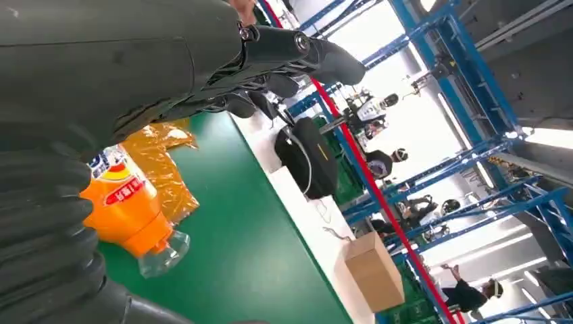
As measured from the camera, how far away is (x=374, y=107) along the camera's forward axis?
2876 millimetres

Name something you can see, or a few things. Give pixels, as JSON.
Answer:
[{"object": "orange bottle", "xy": [128, 203]}]
